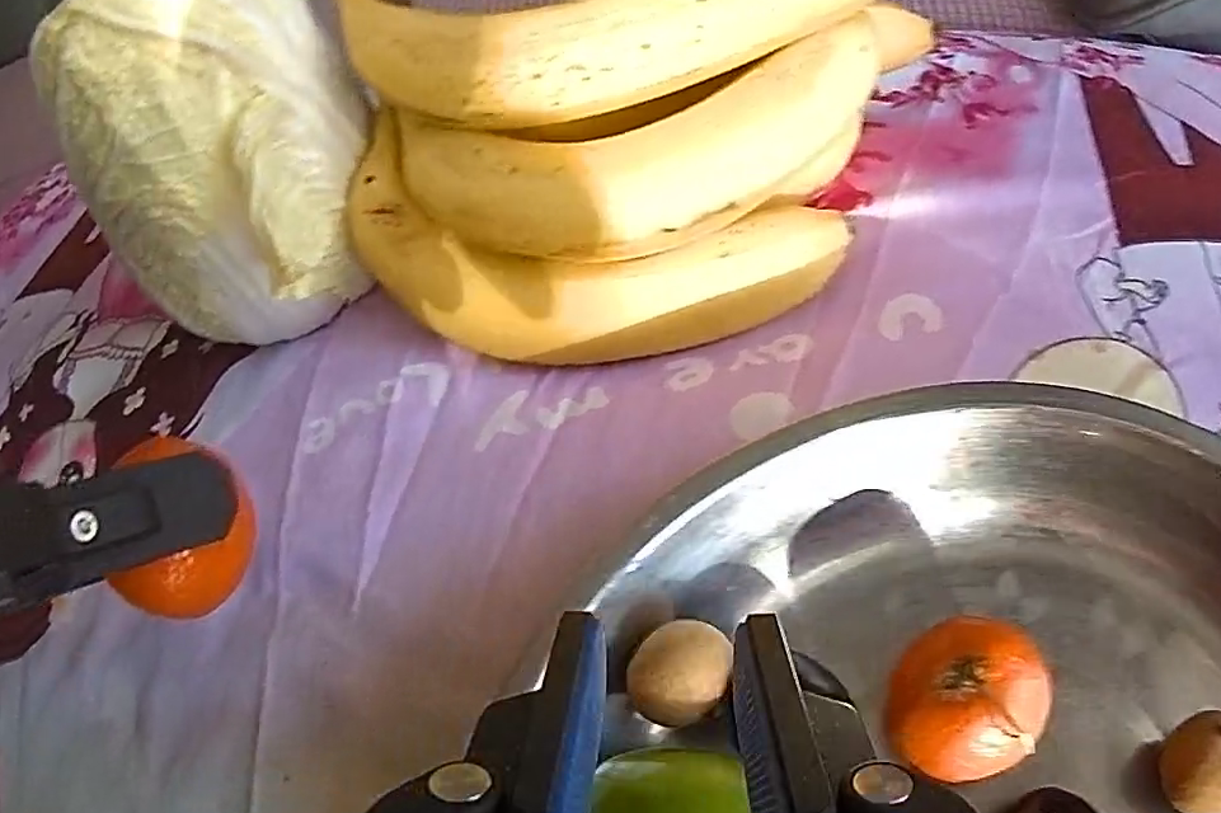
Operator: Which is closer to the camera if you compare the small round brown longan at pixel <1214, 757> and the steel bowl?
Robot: the small round brown longan
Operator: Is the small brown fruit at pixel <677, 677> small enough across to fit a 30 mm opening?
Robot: yep
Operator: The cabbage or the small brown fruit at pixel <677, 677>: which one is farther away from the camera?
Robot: the cabbage
